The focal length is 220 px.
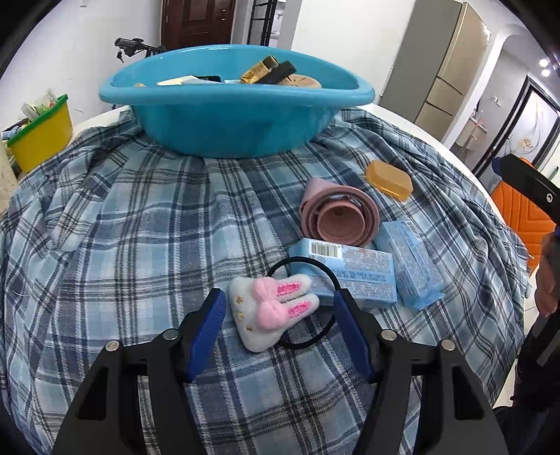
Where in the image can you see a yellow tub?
(38, 139)

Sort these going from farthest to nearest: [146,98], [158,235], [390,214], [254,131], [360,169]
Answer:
1. [360,169]
2. [390,214]
3. [254,131]
4. [158,235]
5. [146,98]

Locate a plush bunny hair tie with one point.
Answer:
(269, 308)

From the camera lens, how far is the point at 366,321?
0.082m

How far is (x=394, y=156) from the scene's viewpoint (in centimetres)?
24.7

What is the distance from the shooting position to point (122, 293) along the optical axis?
4.60 inches

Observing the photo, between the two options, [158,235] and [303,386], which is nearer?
[303,386]

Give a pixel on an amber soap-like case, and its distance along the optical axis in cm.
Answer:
(388, 179), 22.1 cm

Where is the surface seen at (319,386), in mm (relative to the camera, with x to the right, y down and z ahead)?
(25, 94, 110)

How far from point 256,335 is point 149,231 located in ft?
0.366

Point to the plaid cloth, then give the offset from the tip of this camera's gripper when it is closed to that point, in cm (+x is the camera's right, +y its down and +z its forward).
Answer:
[140,224], offset (-11.0, -4.4, 1.4)

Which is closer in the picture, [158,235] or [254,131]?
[158,235]

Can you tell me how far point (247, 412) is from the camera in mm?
95

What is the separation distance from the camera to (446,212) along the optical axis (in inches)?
9.19

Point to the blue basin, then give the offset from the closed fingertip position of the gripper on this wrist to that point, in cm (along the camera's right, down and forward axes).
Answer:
(238, 118), offset (-3.3, -12.8, 1.9)

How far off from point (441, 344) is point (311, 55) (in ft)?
5.488

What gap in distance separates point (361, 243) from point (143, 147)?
26.7 centimetres

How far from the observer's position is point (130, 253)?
0.131 meters

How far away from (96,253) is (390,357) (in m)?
0.189

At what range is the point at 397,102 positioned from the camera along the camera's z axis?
1.356m

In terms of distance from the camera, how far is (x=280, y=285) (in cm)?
11.9

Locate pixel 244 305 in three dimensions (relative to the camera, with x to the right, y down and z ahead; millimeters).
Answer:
(-19, 38, 113)

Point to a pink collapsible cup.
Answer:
(339, 217)
